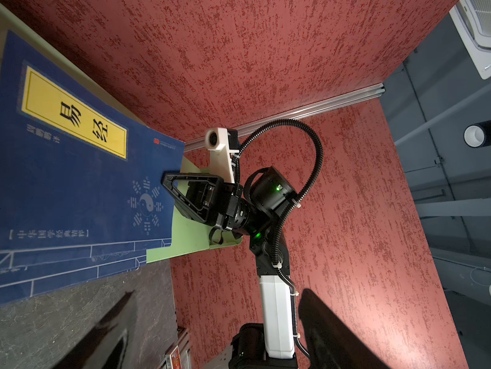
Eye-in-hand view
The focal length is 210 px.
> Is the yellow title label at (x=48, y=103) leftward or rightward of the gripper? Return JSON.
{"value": "left"}
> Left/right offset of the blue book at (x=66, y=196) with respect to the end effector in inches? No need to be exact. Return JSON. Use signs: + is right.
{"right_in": -4}
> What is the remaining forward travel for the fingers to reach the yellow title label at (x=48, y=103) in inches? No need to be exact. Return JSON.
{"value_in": 3}
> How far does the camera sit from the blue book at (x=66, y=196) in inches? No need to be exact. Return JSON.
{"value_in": 6}
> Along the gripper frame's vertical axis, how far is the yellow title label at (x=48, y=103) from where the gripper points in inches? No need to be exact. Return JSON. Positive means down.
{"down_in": -3}
